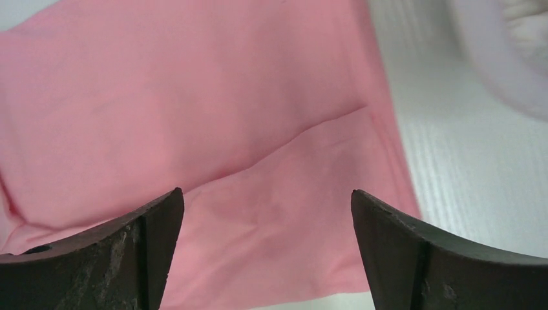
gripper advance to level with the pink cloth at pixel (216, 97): 0.107 metres
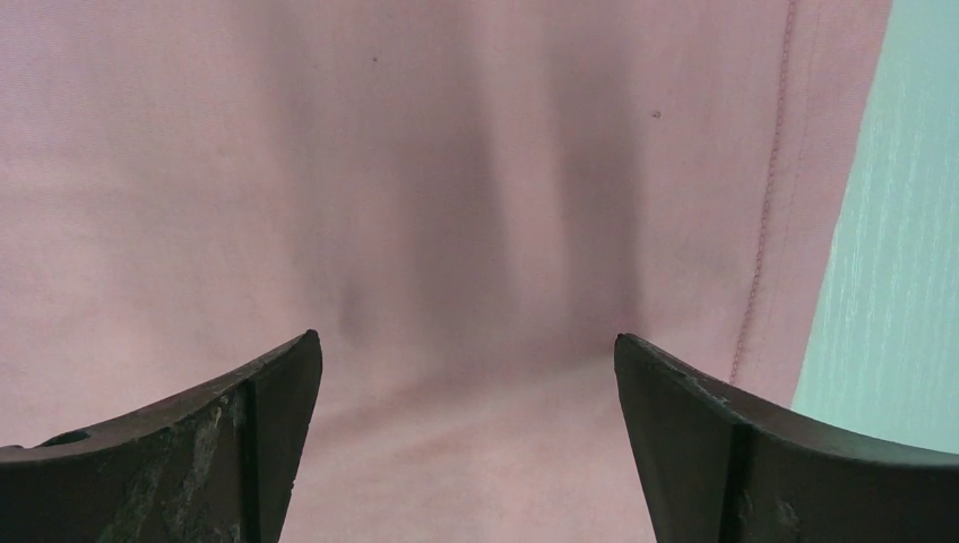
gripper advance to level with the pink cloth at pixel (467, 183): 0.033 metres
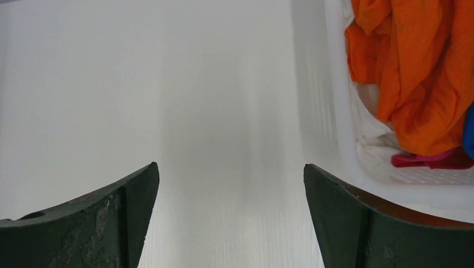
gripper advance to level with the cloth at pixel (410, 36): 0.090 metres
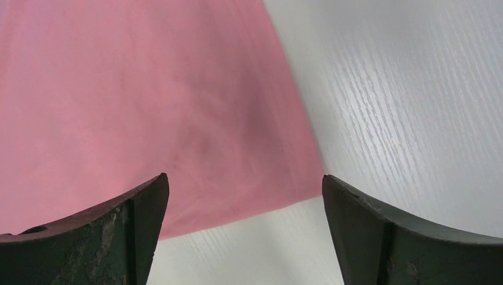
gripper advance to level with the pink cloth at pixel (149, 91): 0.079 metres
